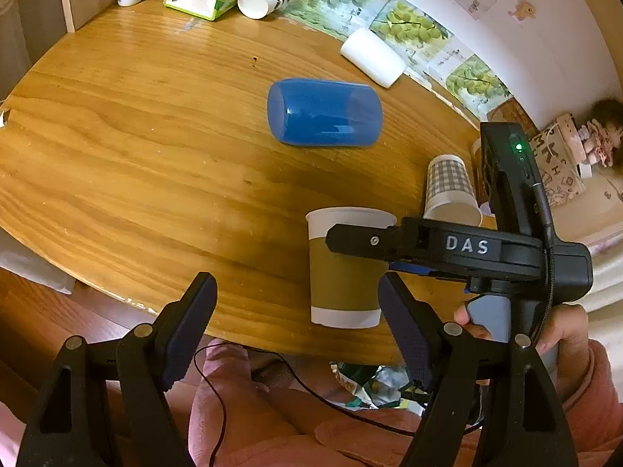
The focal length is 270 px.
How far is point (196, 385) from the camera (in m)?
0.71
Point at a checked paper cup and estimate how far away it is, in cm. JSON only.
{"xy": [451, 188], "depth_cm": 24.8}
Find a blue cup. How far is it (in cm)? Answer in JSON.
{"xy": [324, 118], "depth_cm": 22.0}
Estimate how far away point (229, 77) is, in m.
0.26
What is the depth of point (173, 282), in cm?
17.8
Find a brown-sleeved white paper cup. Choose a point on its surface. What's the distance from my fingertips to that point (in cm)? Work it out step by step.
Where the fingertips would meet: at (294, 275), depth ≈ 13.1 cm
Brown-sleeved white paper cup: at (346, 268), depth ≈ 16.6 cm
Forward = object depth − fingertip depth = 16.6 − 13.1 = 3.5 cm
Right of the fingertips ≈ 3.3 cm
Down from the fingertips ≈ 0.5 cm
Straight-line distance = √(forward² + right² + down²) = √(3.5² + 3.3² + 0.5²) = 4.8 cm
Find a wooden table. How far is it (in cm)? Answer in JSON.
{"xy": [131, 160], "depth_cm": 19.5}
